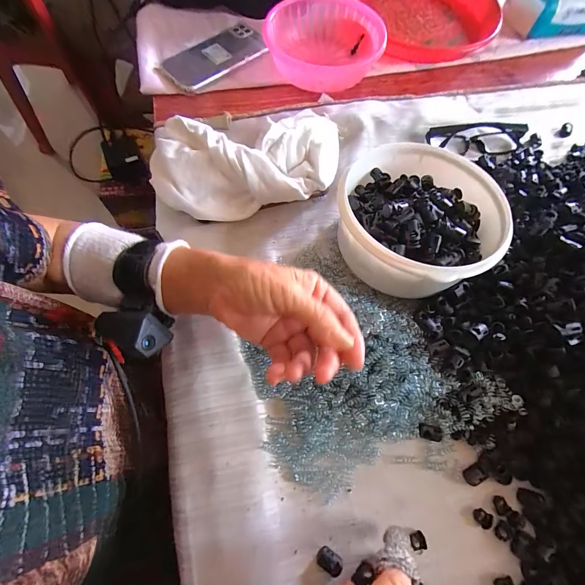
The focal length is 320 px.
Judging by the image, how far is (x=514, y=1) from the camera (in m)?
0.552

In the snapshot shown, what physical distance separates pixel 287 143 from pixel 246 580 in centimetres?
40.5

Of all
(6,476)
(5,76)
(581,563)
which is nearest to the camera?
(6,476)

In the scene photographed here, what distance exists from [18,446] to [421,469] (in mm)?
316

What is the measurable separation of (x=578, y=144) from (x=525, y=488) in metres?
0.466

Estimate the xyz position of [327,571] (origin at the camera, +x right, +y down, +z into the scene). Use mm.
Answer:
(29, 224, 254)

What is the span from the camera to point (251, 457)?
0.279 metres

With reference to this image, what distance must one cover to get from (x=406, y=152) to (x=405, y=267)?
0.151m

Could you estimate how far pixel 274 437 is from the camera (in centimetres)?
29.0

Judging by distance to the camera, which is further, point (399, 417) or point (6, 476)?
point (399, 417)

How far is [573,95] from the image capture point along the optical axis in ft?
1.604

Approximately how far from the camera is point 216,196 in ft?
1.180

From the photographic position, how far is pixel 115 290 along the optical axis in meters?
0.272

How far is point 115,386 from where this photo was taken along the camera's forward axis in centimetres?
31.9

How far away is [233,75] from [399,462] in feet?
1.959

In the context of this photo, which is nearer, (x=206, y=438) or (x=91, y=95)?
(x=206, y=438)

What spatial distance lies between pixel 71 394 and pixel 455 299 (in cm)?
35.5

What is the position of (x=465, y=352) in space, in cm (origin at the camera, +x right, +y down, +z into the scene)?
(15.6, 5.4, 28.7)

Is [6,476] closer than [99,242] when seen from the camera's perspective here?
Yes

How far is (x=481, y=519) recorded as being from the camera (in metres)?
0.271

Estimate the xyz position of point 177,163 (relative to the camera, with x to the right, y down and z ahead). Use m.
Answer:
(-0.130, -0.146, 0.357)

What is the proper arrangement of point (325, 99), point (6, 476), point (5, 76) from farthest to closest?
point (5, 76) > point (325, 99) > point (6, 476)

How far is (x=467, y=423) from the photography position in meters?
0.287
